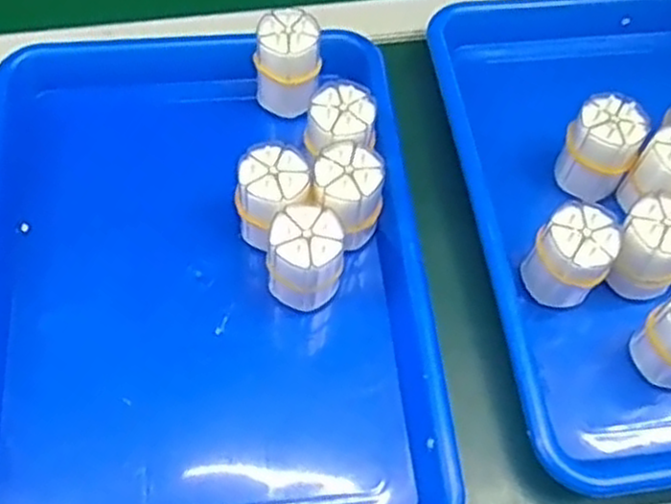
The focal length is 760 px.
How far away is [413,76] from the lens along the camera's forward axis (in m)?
0.536

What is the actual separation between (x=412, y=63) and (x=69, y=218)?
0.838ft

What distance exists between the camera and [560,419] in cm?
41.0

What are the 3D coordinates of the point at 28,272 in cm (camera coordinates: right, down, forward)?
(-17.6, 1.2, 43.4)

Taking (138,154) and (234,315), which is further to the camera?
(138,154)

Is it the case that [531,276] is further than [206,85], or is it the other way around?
[206,85]

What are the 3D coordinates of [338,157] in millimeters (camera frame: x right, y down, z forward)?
(2, -51, 414)

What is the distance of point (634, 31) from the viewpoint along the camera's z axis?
55.1cm

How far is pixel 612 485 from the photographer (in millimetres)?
370

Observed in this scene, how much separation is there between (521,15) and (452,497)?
0.338m

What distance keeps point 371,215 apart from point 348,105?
2.53 inches

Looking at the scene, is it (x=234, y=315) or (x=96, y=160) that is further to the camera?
(x=96, y=160)

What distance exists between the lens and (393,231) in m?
0.441

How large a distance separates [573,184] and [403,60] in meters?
0.152

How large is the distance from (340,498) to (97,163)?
256 millimetres

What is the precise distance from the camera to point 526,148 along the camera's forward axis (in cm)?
50.9

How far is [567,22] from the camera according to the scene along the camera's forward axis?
0.540 meters

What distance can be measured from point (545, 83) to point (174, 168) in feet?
0.892

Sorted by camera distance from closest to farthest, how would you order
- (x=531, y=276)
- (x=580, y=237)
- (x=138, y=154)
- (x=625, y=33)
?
(x=580, y=237) → (x=531, y=276) → (x=138, y=154) → (x=625, y=33)

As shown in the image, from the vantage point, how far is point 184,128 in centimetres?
50.5

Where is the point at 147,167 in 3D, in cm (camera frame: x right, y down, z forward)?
(-12.3, -5.5, 49.4)

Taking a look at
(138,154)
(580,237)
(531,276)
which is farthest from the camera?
(138,154)

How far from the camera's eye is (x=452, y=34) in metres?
0.520
